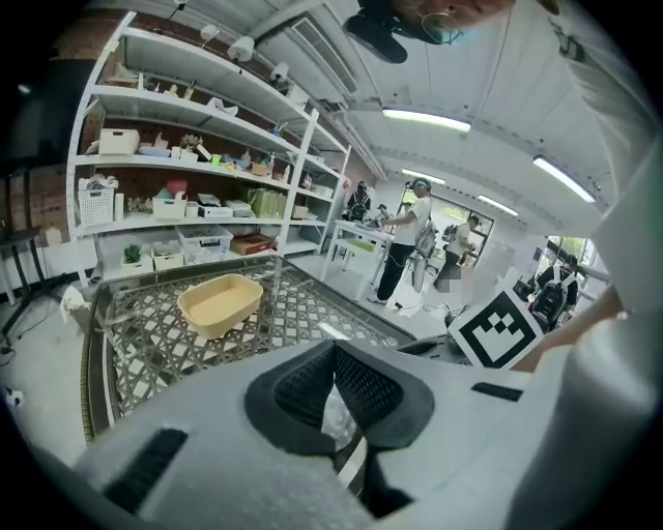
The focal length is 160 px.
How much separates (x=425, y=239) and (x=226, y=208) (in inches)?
74.83

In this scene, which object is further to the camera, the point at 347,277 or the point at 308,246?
the point at 308,246

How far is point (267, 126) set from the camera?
1.566 metres

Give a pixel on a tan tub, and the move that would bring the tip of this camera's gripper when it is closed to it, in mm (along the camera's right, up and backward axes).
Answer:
(220, 303), offset (-256, -29, -187)

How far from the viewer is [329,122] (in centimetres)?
237.6

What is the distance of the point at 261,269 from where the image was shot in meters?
0.519

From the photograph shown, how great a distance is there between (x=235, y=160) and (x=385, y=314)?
2212mm

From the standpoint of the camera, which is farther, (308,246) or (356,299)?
(308,246)

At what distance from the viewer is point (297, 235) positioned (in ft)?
9.993

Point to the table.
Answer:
[124,341]

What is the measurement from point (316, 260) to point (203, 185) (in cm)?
191.0

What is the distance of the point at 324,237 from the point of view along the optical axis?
2.967m

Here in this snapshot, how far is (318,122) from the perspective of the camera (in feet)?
7.257

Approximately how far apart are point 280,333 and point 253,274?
0.825ft

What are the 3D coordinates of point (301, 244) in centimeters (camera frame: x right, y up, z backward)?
(-52.5, 37.5, -263.7)

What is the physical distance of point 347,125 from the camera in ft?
7.682

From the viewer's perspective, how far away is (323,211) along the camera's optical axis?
8.961ft

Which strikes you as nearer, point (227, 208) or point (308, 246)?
point (227, 208)

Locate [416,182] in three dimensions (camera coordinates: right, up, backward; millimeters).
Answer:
(917, 917, -1466)
